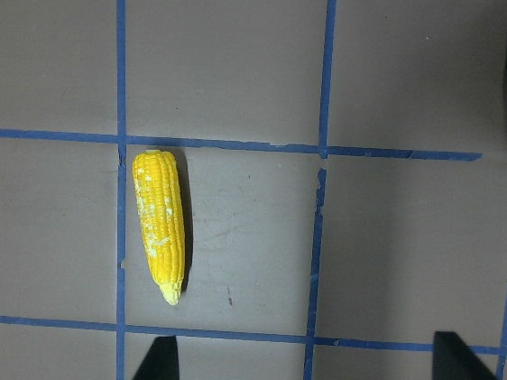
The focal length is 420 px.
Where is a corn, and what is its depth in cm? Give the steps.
Position in the image: (155, 178)
Opposite edges: (151, 149), (173, 304)
Apparent size = √((173 - 151)² + (304 - 149)²) = 157 px
Physical size ≈ 18.1 cm
Depth = focal length · physical size / apparent size = 420 · 18.1 / 157 = 48.4 cm
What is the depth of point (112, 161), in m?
0.496
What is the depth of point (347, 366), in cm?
52.8
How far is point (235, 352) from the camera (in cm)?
52.9
